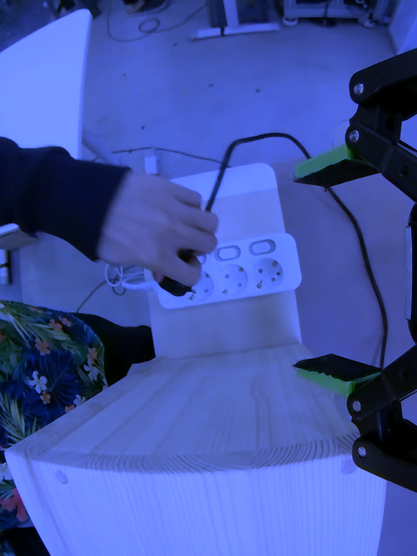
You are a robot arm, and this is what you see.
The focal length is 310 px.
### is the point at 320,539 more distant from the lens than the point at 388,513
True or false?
false

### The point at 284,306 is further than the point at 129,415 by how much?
0.202m

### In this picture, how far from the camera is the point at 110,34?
1.539m

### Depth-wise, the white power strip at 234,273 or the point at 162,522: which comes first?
the point at 162,522

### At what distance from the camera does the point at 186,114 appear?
1.431m

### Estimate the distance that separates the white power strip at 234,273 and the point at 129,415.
0.216m

